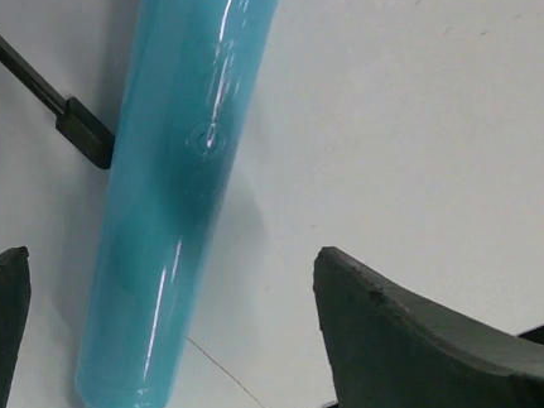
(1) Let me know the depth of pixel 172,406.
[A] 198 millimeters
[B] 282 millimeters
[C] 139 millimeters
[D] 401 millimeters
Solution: [A] 198 millimeters
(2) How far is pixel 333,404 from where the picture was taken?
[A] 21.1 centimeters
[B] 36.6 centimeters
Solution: [A] 21.1 centimeters
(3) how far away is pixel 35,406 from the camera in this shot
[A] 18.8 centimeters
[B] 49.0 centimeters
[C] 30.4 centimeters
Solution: [A] 18.8 centimeters
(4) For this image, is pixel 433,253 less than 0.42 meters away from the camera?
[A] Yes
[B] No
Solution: [A] Yes
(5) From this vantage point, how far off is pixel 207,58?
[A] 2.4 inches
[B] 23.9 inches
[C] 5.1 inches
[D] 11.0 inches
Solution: [C] 5.1 inches
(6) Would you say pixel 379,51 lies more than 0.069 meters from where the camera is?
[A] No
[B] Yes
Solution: [B] Yes
